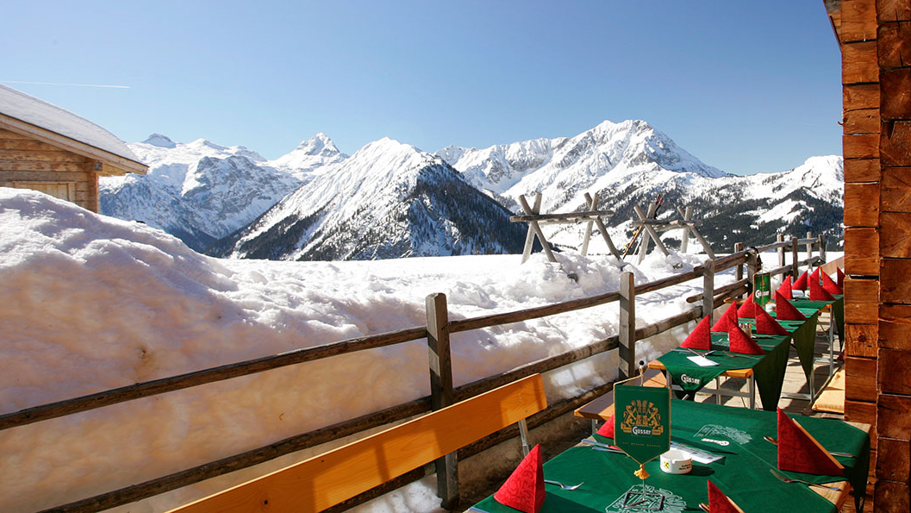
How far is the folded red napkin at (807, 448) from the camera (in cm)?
211.7
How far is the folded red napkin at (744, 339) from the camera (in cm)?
445.3
